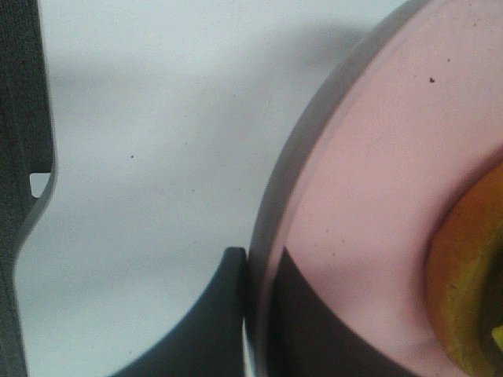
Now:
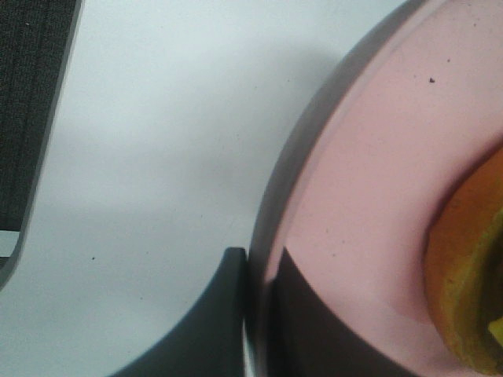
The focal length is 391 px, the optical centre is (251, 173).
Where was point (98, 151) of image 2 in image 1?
[98, 28]
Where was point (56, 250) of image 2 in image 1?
[91, 148]
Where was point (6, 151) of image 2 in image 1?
[2, 48]
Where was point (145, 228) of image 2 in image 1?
[177, 111]
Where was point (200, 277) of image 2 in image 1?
[250, 155]
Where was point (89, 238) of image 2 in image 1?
[121, 130]
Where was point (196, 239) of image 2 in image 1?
[236, 115]
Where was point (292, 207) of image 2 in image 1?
moved
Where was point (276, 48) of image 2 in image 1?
out of view
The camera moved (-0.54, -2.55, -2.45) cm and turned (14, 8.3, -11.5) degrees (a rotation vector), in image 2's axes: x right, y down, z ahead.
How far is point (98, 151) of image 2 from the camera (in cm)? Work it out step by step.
Same point in image 1: (98, 28)
Lens distortion: small
Without the rotation = (98, 28) rotated by (-14, -8.3, 11.5) degrees = (65, 91)
Disparity in y = 91 - 151 = -60 px
Pixels from centre = 91 - 173 = -82 px
Depth = (focal length × move down - pixels from centre × move ahead) / disparity = (391 × (-2.55) - (-82) × (-2.45)) / (-60) = (-997.05 - 200.9) / (-60) = -1197.95 / (-60) = 20.0 cm
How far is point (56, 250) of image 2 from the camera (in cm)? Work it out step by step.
Same point in image 1: (91, 148)
Lens distortion: small
Without the rotation = (91, 148) rotated by (-14, -8.3, 11.5) degrees = (19, 205)
Disparity in y = 205 - 250 = -45 px
Pixels from centre = 205 - 173 = 32 px
Depth = (focal length × move down - pixels from centre × move ahead) / disparity = (391 × (-2.55) - 32 × (-2.45)) / (-45) = (-997.05 - (-78.4)) / (-45) = -918.65 / (-45) = 20.4 cm
